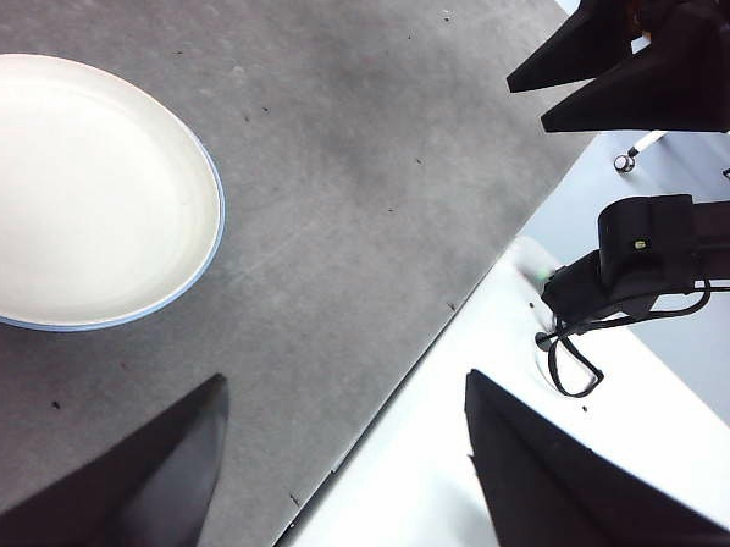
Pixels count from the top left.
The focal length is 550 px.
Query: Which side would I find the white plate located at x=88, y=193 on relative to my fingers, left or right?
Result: The answer is left.
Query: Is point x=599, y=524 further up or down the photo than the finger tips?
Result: Point x=599, y=524 is further down in the photo.
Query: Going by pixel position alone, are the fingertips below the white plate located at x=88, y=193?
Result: Yes.
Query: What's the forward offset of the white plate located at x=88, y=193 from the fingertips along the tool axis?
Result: About 25.7 centimetres, forward only.
